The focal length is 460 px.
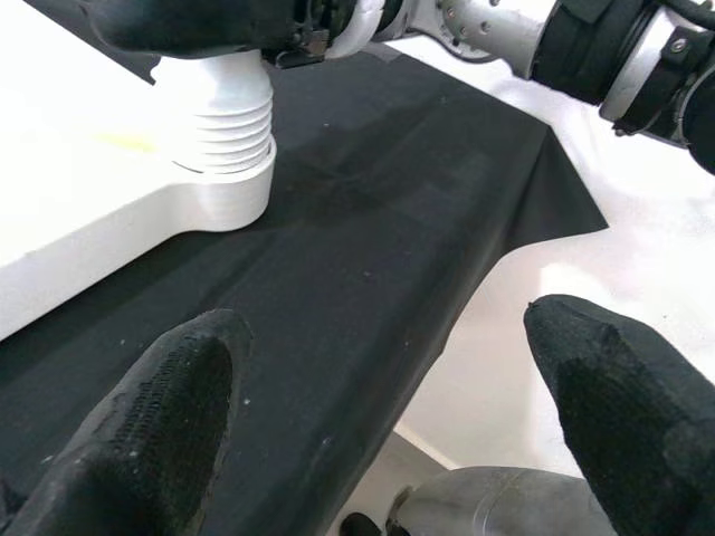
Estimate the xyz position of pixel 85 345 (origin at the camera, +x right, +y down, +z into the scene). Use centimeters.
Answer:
(-12.5, 3.4, 20.3)

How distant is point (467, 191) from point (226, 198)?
8.16 inches

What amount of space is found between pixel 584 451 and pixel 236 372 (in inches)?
2.57

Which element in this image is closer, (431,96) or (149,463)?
(149,463)

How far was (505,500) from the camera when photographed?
0.318m

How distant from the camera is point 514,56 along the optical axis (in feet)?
0.778

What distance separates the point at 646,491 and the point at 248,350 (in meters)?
0.073

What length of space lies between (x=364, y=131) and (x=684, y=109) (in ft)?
0.792

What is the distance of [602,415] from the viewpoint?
0.074m

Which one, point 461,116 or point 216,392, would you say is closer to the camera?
point 216,392

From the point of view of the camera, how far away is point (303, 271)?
0.892 ft

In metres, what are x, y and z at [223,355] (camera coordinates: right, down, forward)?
(-0.026, 0.016, 0.084)

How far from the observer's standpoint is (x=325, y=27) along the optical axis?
20.3 cm

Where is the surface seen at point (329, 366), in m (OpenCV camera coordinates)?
(-0.017, 0.050, 0.237)

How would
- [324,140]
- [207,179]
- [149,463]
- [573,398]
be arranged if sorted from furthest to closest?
[324,140] → [207,179] → [573,398] → [149,463]

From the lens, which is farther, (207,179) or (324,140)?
(324,140)

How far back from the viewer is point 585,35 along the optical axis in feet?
0.691

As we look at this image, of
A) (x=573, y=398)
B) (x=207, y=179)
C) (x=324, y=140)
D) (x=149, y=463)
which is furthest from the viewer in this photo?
(x=324, y=140)

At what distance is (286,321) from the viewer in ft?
0.812

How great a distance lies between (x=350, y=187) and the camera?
0.336 metres

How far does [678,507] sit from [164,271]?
23.4cm

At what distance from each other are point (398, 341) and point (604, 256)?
33.7cm

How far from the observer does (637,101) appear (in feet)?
0.703
